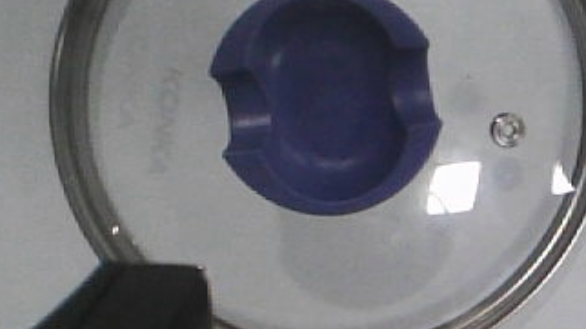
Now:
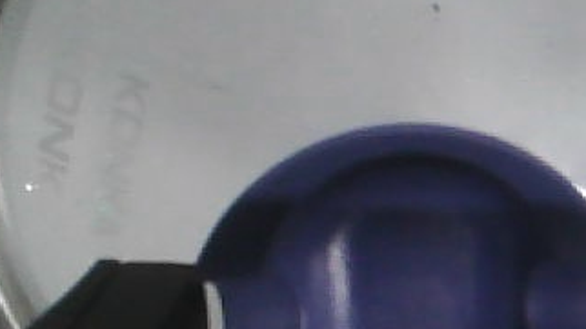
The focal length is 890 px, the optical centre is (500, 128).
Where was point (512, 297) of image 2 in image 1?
[380, 92]
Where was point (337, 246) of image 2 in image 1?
[282, 71]
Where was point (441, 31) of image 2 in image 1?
hidden
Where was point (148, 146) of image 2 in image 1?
[182, 110]
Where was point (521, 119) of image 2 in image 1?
hidden
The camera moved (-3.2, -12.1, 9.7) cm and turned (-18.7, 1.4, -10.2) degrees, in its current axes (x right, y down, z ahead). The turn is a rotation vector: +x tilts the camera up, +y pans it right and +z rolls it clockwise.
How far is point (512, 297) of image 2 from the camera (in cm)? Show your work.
In image 1: (380, 92)
Lens distortion: small
Without the rotation = (380, 92) rotated by (18.7, -1.4, 10.2) degrees = (384, -238)
Shift in y = -238 - 297 = -535 px
Pixels from centre = -238 - 128 = -366 px
Depth = (focal length * move down - pixels from centre * move ahead) / shift = (890 * (-12.1) - (-366) * 9.7) / (-535) = (-10769 - (-3550.2)) / (-535) = -7218.8 / (-535) = 13.5 cm
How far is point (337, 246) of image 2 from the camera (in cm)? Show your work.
In image 1: (282, 71)
Lens distortion: small
Without the rotation = (282, 71) rotated by (18.7, -1.4, 10.2) degrees = (281, -283)
Shift in y = -283 - 246 = -529 px
Pixels from centre = -283 - 128 = -411 px
Depth = (focal length * move down - pixels from centre * move ahead) / shift = (890 * (-12.1) - (-411) * 9.7) / (-529) = (-10769 - (-3986.7)) / (-529) = -6782.3 / (-529) = 12.8 cm
